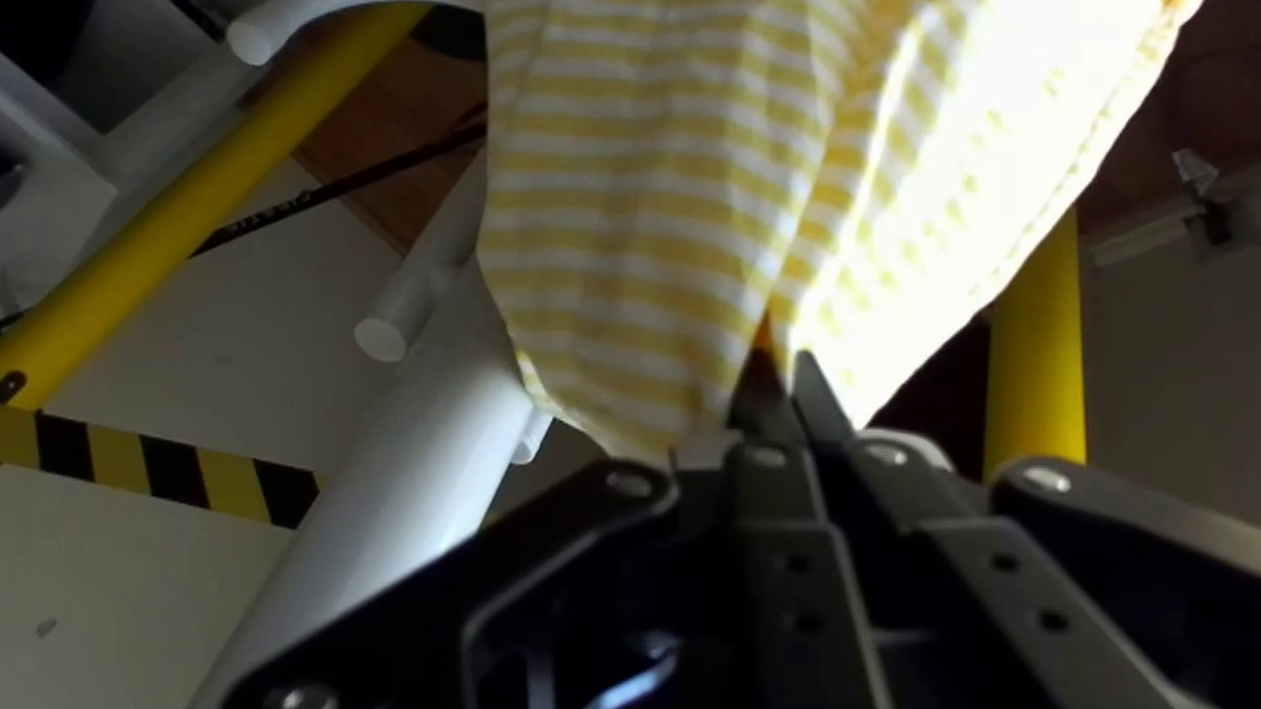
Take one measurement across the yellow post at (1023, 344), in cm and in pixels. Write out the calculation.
Physical size ≈ 6.6 cm
Endpoints: (991, 346), (1082, 343)
Size in the image = √((1082 − 991)² + (346 − 343)²) = 91 px
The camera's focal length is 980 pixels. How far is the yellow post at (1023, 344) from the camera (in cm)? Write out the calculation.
Depth = focal length × physical size / size in the image = 980 × 6.6 / 91 = 71.1 cm
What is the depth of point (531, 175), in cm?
17.9
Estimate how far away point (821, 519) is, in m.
0.110
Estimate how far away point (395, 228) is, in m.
1.876
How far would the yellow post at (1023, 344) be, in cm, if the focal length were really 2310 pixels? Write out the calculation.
Depth = focal length × physical size / size in the image = 2310 × 6.6 / 91 = 167.5 cm
